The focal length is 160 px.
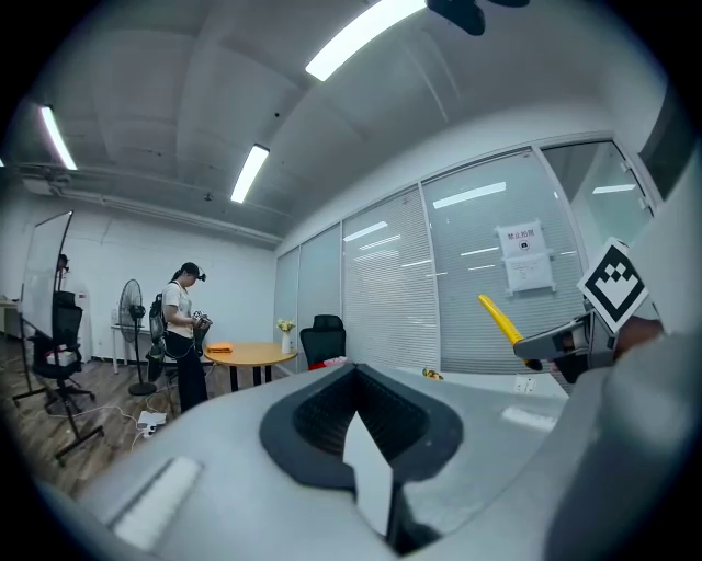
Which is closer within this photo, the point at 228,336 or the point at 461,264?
the point at 461,264

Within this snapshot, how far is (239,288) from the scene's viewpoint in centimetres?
295.3

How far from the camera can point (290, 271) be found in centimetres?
292.2

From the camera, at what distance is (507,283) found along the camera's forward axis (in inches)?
34.30

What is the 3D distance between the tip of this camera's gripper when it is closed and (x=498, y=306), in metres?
1.252

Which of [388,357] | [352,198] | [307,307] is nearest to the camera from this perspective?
[388,357]

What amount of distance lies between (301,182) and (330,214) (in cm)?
118.6

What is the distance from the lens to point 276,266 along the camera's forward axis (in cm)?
342.9

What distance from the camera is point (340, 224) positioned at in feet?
6.786

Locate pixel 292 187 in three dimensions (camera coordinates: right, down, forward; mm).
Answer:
(-1188, -1847, 2846)

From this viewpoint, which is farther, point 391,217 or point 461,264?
point 391,217

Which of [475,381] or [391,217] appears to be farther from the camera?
[391,217]

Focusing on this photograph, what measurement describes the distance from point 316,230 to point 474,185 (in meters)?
2.095

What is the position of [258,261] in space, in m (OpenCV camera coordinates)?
(-2.080, -0.470, 3.309)

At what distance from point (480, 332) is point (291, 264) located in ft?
9.569

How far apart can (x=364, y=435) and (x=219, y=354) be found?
4.847 feet

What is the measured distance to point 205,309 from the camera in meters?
2.448

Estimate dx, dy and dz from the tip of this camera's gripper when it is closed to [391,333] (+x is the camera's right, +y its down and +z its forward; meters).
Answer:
(0.328, 0.406, 1.322)

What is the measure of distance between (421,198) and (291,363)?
3065mm

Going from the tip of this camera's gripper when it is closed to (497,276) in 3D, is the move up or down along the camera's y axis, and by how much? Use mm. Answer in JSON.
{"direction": "up", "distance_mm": 95}

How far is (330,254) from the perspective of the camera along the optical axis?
2162 mm

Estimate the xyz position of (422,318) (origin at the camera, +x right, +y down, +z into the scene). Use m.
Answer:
(0.557, 0.287, 1.260)

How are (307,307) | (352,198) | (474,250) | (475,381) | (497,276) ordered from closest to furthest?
(475,381)
(497,276)
(474,250)
(352,198)
(307,307)

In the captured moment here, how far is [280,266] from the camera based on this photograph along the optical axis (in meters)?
3.277

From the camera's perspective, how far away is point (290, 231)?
10.331 feet

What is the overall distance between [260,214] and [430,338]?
13.003 feet

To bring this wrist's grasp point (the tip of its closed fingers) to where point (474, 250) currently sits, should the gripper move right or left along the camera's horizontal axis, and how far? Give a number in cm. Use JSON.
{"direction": "right", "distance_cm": 87.5}
